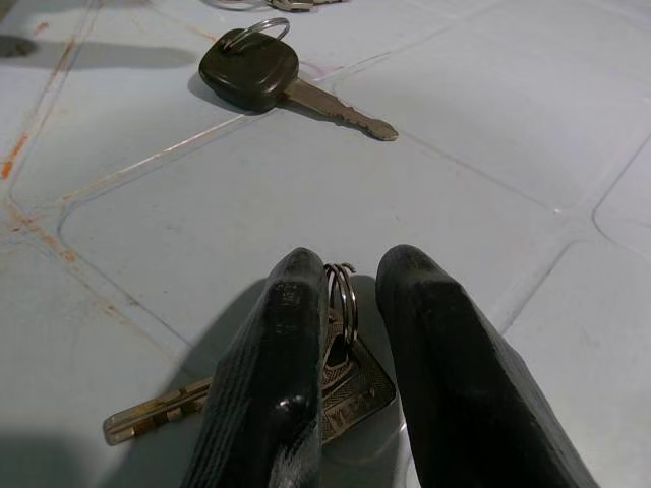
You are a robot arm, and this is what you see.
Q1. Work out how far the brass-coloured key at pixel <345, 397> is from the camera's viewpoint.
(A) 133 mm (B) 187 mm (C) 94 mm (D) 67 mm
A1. (C) 94 mm

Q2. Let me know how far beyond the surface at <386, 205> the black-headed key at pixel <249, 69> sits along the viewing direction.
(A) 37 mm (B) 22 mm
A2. (B) 22 mm

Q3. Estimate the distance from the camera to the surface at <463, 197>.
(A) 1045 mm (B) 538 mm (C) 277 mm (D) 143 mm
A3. (D) 143 mm

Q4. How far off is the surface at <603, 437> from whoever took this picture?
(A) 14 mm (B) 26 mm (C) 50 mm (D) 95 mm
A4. (D) 95 mm

